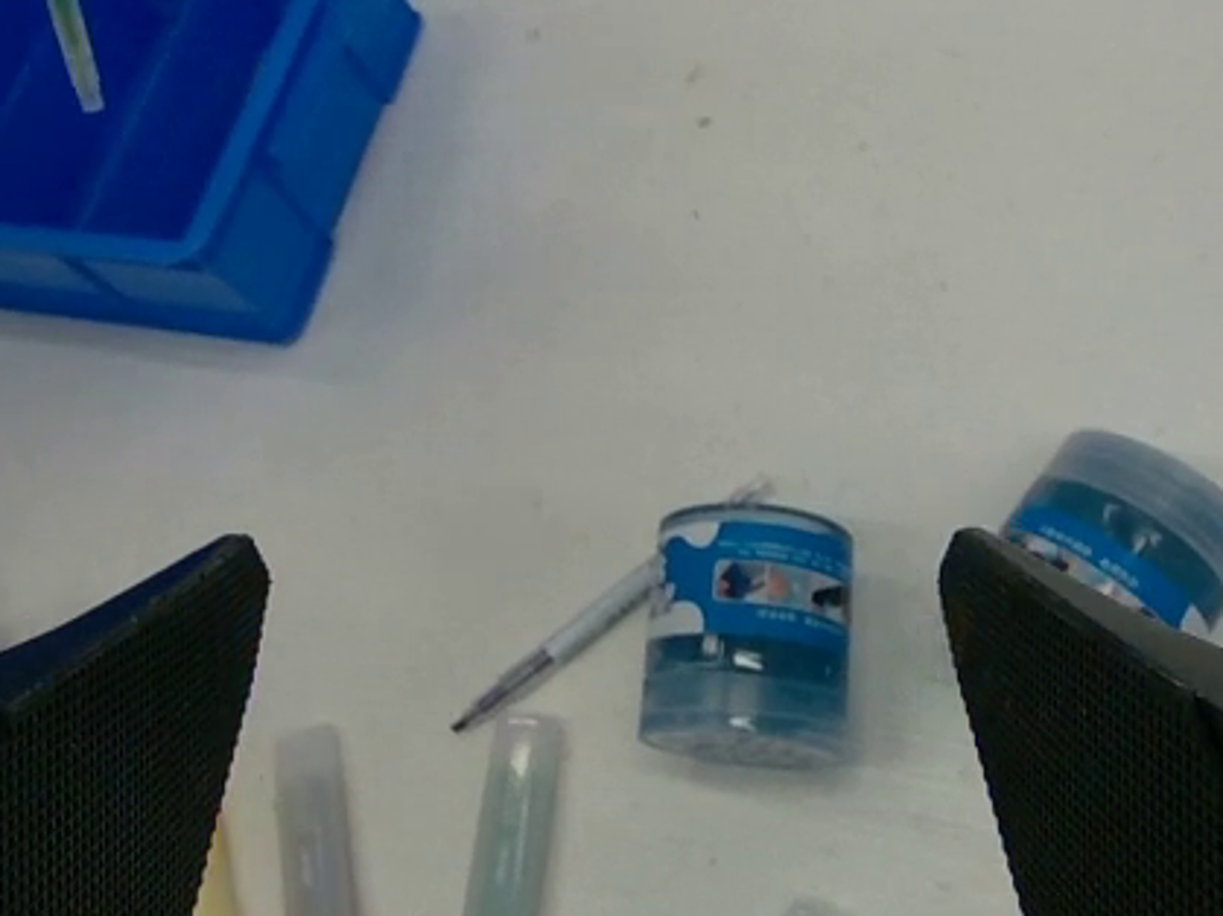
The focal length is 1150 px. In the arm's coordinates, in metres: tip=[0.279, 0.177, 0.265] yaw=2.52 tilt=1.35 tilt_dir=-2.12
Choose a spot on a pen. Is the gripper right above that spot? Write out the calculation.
Pen: pixel (626, 596)
Going straight down, the gripper lands at: (857, 798)
Offset right in the image ≈ -0.075 m
Offset up in the image ≈ 0.072 m
Image right, in the arm's axes = (cos(yaw), sin(yaw)) = (cos(2.52), sin(2.52)) = (-0.813, 0.582)
Image up, in the arm's axes = (-sin(yaw), cos(yaw)) = (-0.582, -0.813)
Move = offset right × image right + offset up × image up = -0.075 × (-0.813, 0.582) + 0.072 × (-0.582, -0.813) = (0.019, -0.102) m
Goal = tip + move = (0.279, 0.177) + (0.019, -0.102) = (0.298, 0.075) m
Distance to move = √(0.019² + (-0.102)²) = 0.104 m
Lined up (within 0.02 m)? 0.104 ≥ 0.02, so no
